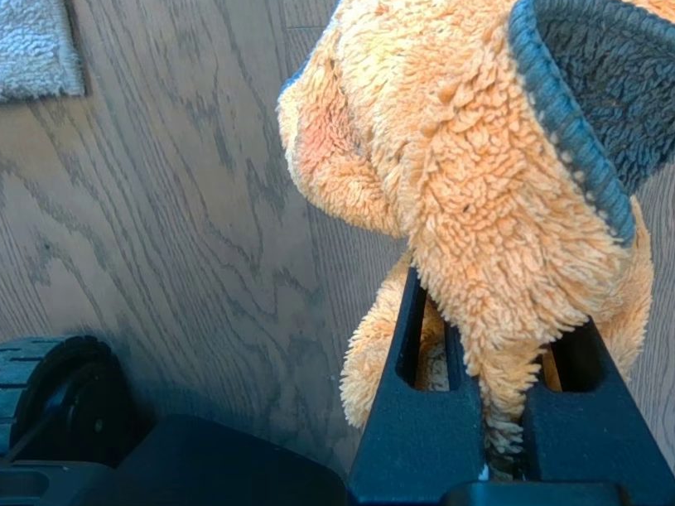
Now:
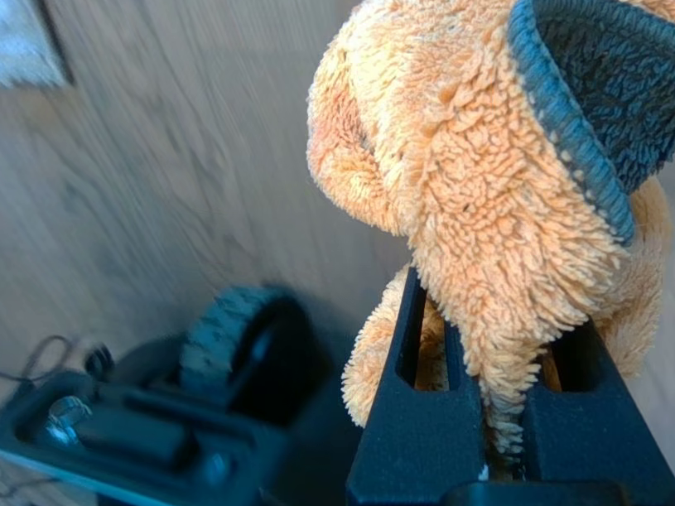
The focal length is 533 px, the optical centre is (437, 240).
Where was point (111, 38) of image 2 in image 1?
[160, 27]
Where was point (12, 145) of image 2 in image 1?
out of view
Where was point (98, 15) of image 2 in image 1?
out of view
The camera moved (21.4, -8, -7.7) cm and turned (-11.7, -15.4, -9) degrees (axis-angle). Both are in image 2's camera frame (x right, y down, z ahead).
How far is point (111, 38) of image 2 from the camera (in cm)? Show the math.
In image 1: (160, 27)
Lens distortion: small
Without the rotation = (160, 27) rotated by (11.7, 15.4, 9) degrees = (347, -117)
Disparity in x = 347 - 111 = 236 px
Pixels from centre = 347 - 437 = -90 px
Depth = (focal length * move right - pixels from centre * move ahead) / disparity = (533 * 21.4 - (-90) * (-7.7)) / 236 = (11406.2 - 693) / 236 = 10713.2 / 236 = 45.4 cm
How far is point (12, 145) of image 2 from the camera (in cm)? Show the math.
In image 1: out of view, so can't triangulate
Depth ~ 57.7 cm
